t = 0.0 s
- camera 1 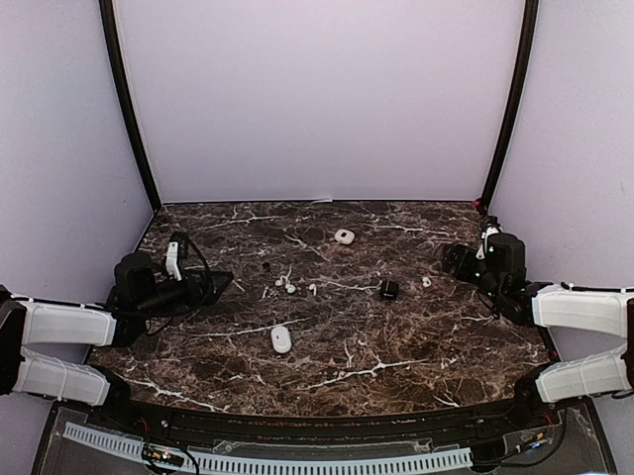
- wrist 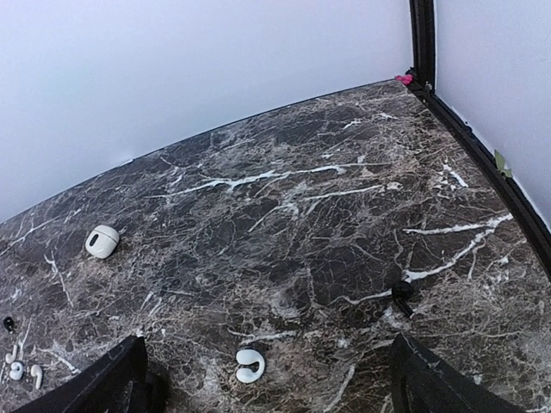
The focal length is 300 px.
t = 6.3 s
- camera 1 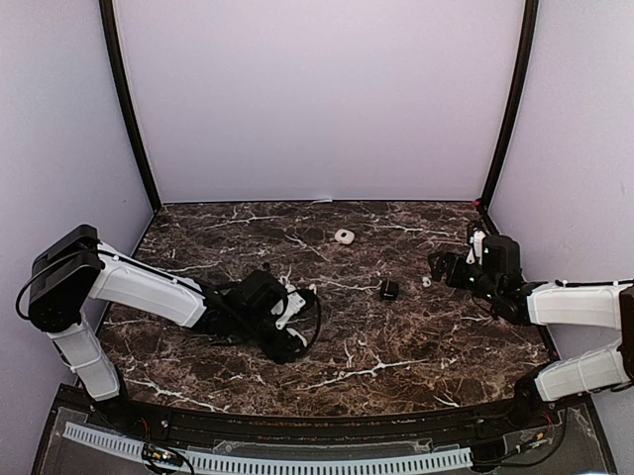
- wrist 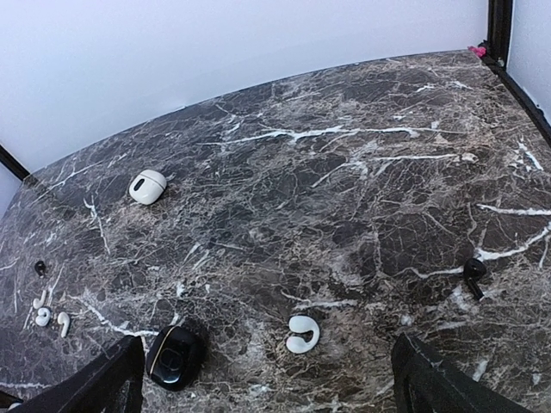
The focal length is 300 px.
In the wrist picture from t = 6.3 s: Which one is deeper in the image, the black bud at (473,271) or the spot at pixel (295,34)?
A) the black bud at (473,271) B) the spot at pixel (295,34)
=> B
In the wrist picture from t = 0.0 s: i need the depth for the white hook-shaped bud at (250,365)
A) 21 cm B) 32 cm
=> A
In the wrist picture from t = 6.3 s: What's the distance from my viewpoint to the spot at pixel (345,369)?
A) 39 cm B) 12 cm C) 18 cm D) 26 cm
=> C
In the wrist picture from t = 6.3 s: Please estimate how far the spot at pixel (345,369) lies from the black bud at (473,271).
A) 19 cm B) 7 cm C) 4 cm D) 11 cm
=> D
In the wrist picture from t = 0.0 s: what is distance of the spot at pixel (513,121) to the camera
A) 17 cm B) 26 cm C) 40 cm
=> B
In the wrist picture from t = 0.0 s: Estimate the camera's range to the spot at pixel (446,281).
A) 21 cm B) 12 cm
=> A
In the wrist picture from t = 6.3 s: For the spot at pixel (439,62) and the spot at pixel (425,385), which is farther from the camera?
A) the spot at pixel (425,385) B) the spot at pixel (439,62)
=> B
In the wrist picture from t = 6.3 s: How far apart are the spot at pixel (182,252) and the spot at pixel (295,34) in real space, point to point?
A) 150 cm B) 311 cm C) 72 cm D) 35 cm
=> D
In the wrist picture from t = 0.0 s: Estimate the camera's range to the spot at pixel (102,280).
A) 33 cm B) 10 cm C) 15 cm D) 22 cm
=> A
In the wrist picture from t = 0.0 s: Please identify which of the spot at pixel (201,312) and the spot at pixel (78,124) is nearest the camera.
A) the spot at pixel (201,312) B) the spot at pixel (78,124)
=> A
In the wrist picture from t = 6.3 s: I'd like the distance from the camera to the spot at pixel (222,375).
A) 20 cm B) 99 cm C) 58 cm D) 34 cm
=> A
